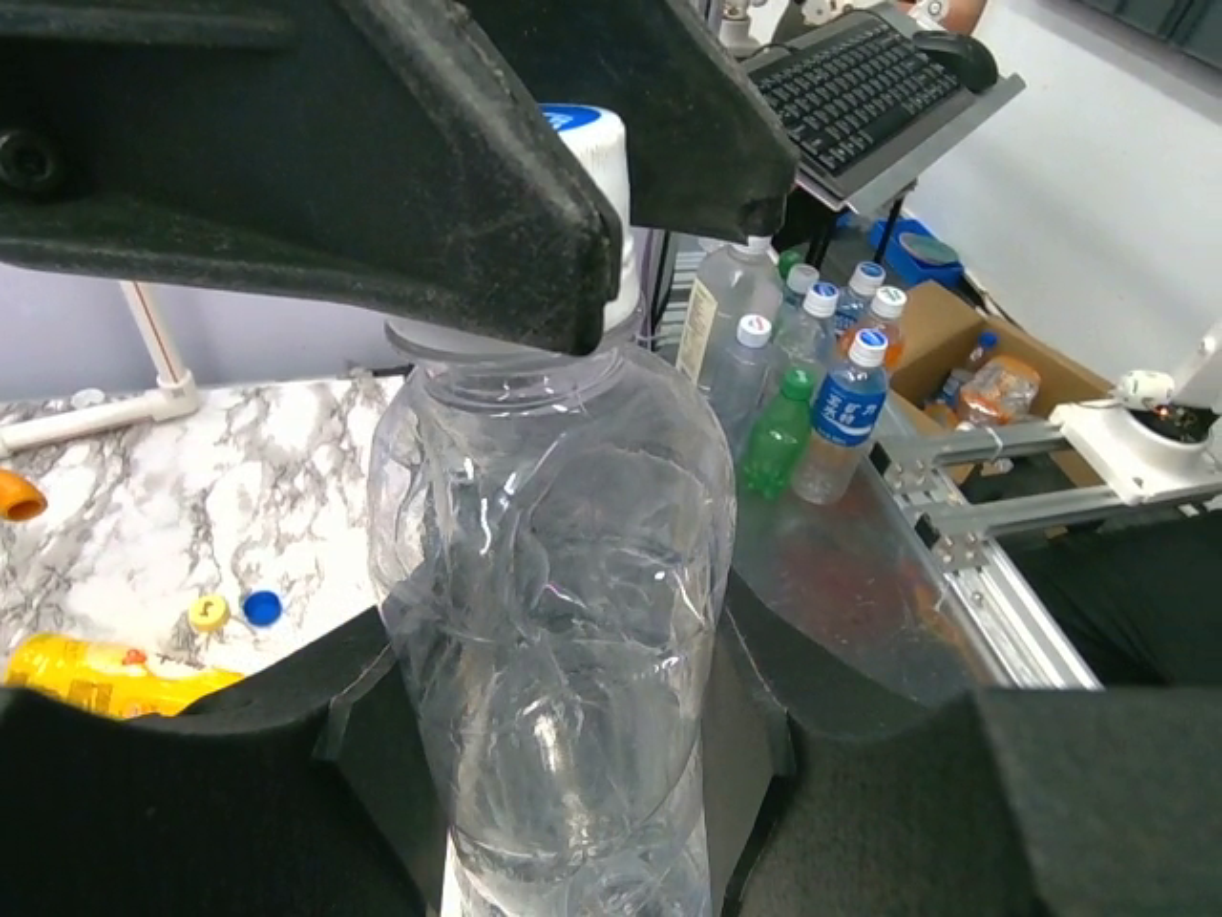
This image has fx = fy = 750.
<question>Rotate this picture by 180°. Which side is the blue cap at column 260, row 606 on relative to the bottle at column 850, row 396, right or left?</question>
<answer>Right.</answer>
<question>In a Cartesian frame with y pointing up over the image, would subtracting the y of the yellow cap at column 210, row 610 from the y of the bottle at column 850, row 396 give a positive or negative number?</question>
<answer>Positive.</answer>
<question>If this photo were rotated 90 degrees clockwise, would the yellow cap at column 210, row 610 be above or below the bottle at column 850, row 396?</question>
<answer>Above.</answer>
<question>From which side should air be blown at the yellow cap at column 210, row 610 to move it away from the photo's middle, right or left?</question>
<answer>Right.</answer>
